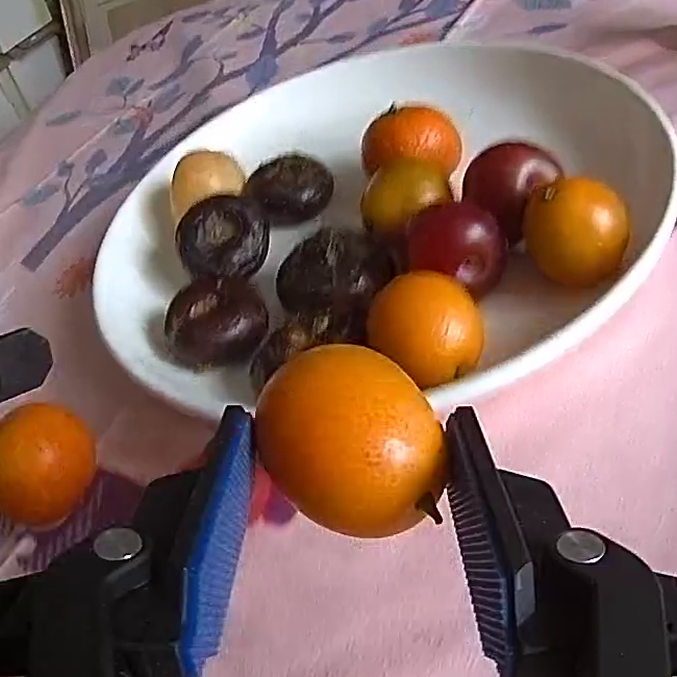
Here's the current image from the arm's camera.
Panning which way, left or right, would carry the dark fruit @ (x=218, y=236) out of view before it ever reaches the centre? right
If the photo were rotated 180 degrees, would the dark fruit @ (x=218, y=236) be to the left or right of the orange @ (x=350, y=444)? right
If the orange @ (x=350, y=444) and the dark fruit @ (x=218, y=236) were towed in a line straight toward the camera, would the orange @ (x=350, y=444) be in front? yes
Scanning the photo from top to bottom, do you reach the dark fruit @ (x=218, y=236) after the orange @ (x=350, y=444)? no
